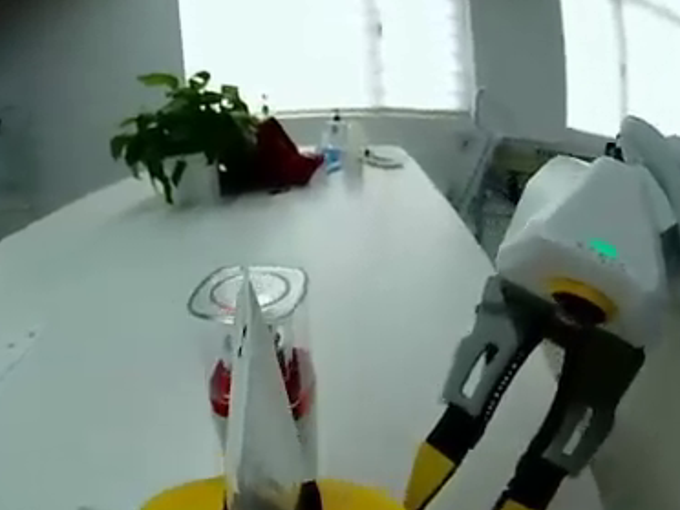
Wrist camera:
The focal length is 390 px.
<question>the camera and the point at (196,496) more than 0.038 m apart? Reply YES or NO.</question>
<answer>YES</answer>
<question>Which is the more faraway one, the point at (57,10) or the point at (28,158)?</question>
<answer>the point at (28,158)</answer>
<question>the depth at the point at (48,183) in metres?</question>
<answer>2.30 m</answer>
